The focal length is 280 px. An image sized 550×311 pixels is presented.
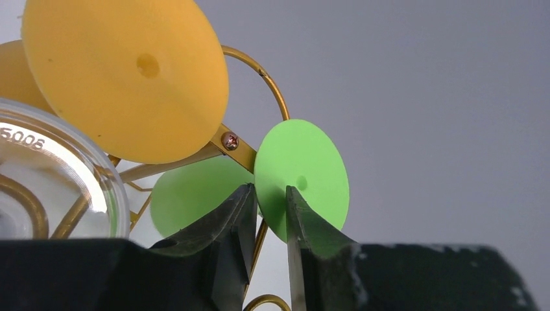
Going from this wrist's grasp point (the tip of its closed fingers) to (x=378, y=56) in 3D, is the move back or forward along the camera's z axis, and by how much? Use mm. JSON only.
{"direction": "forward", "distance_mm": 175}

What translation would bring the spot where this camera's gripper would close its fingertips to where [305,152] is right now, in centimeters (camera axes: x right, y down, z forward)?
(2.0, -2.0, 1.3)

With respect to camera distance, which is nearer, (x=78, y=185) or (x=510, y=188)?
(x=78, y=185)

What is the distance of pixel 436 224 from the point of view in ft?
1.548

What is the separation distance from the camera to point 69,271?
1.22 inches

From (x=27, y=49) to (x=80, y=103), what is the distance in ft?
0.061

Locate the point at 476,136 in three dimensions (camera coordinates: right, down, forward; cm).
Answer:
(24.0, -2.7, 33.9)

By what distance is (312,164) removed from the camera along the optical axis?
16.4cm

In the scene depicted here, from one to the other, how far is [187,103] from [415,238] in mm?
530

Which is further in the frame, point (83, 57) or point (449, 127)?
point (449, 127)

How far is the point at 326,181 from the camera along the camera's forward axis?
0.550ft

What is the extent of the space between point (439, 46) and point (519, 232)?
0.328 meters

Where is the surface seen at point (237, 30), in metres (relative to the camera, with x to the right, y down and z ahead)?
(-0.052, -0.162, 0.352)

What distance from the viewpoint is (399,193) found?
44.5cm

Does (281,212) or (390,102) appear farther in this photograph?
(390,102)

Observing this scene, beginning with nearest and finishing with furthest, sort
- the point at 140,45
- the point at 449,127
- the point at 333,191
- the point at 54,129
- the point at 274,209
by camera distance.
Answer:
the point at 54,129, the point at 140,45, the point at 274,209, the point at 333,191, the point at 449,127

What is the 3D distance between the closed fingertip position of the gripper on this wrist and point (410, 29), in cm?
25.6

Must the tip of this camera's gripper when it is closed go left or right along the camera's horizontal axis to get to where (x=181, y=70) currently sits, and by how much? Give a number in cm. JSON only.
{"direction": "left", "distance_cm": 3.6}

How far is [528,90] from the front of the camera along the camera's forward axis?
0.924ft

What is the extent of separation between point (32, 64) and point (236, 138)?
78mm

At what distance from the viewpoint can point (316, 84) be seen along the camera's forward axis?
36.9 cm

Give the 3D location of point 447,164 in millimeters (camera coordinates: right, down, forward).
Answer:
(227, 7, 375)

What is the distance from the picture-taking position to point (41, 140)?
79 mm

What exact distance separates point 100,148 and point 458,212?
1.596 ft

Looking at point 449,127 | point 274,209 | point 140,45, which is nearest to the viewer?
point 140,45

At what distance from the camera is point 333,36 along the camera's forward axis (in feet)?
1.071

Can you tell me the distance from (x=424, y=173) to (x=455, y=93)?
127mm
